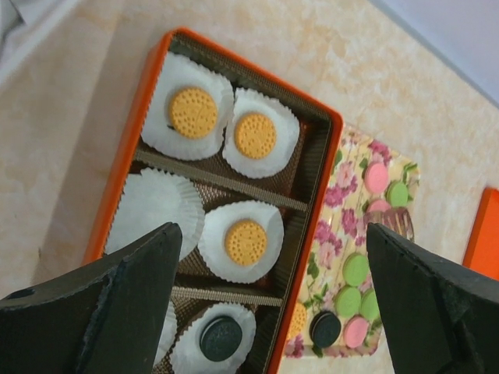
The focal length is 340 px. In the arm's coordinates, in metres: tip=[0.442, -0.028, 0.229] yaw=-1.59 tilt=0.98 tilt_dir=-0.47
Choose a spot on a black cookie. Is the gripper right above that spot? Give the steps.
Black cookie: at (221, 331)
Where the gripper would land: (155, 203)
Gap right in the image ~ 0.068 m
Gap up in the image ~ -0.138 m
Image right, in the arm's axes = (cos(yaw), sin(yaw)) = (cos(-1.59), sin(-1.59)) = (-0.019, -1.000)
Image up, in the arm's axes = (-sin(yaw), cos(yaw)) = (1.000, -0.019)
Move = gap right * image right + gap up * image up = 0.068 * (-0.019, -1.000) + (-0.138) * (1.000, -0.019) = (-0.139, -0.065) m
Goal = tip + move = (0.442, -0.028) + (-0.139, -0.065) = (0.303, -0.093) m
Length of the move = sqrt((-0.139)**2 + (-0.065)**2) = 0.153 m
Lined up (within 0.02 m)? 0.153 >= 0.02, so no
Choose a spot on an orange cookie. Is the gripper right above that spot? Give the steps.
Orange cookie: at (192, 111)
Where the gripper would land: (155, 203)
Gap right in the image ~ 0.031 m
Gap up in the image ~ 0.087 m
Image right, in the arm's axes = (cos(yaw), sin(yaw)) = (cos(-1.59), sin(-1.59)) = (-0.019, -1.000)
Image up, in the arm's axes = (-sin(yaw), cos(yaw)) = (1.000, -0.019)
Move = gap right * image right + gap up * image up = 0.031 * (-0.019, -1.000) + 0.087 * (1.000, -0.019) = (0.086, -0.033) m
Goal = tip + move = (0.442, -0.028) + (0.086, -0.033) = (0.528, -0.061) m
Length of the move = sqrt(0.086**2 + (-0.033)**2) = 0.092 m
Lined up (within 0.02 m)? 0.092 >= 0.02, so no
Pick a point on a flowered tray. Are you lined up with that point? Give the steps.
Flowered tray: at (338, 241)
Where the gripper would land: (155, 203)
Gap right in the image ~ 0.240 m
Gap up in the image ~ -0.060 m
Image right, in the arm's axes = (cos(yaw), sin(yaw)) = (cos(-1.59), sin(-1.59)) = (-0.019, -1.000)
Image up, in the arm's axes = (-sin(yaw), cos(yaw)) = (1.000, -0.019)
Move = gap right * image right + gap up * image up = 0.240 * (-0.019, -1.000) + (-0.060) * (1.000, -0.019) = (-0.065, -0.239) m
Goal = tip + move = (0.442, -0.028) + (-0.065, -0.239) = (0.377, -0.267) m
Length of the move = sqrt((-0.065)**2 + (-0.239)**2) = 0.248 m
Lined up (within 0.02 m)? 0.248 >= 0.02, so no
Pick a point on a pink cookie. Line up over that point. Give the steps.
Pink cookie: at (357, 326)
Where the gripper would land: (155, 203)
Gap right in the image ~ 0.283 m
Gap up in the image ~ -0.188 m
Image right, in the arm's axes = (cos(yaw), sin(yaw)) = (cos(-1.59), sin(-1.59)) = (-0.019, -1.000)
Image up, in the arm's axes = (-sin(yaw), cos(yaw)) = (1.000, -0.019)
Move = gap right * image right + gap up * image up = 0.283 * (-0.019, -1.000) + (-0.188) * (1.000, -0.019) = (-0.193, -0.279) m
Goal = tip + move = (0.442, -0.028) + (-0.193, -0.279) = (0.249, -0.307) m
Length of the move = sqrt((-0.193)**2 + (-0.279)**2) = 0.339 m
Lined up already (within 0.02 m)? 0.339 >= 0.02, so no
